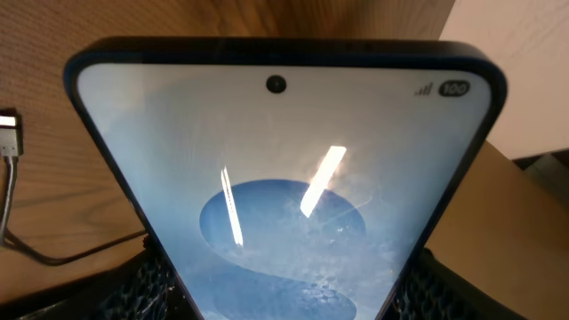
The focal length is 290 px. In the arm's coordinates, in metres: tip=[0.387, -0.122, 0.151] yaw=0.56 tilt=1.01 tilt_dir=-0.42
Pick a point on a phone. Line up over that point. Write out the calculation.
Phone: at (289, 147)
Where the gripper would land: (283, 262)
Error right in the image ≈ 0.016 m
Error up in the image ≈ 0.046 m
Image right, in the arm's axes = (cos(yaw), sin(yaw)) = (cos(0.56), sin(0.56)) = (0.847, 0.531)
Image up, in the arm's axes = (-sin(yaw), cos(yaw)) = (-0.531, 0.847)
Move = error right × image right + error up × image up = 0.016 × (0.847, 0.531) + 0.046 × (-0.531, 0.847) = (-0.011, 0.047) m
Goal = tip + move = (0.387, -0.122) + (-0.011, 0.047) = (0.376, -0.075) m
Distance to move = √((-0.011)² + 0.047²) = 0.048 m
Lined up already (within 0.02 m)? 0.048 ≥ 0.02, so no
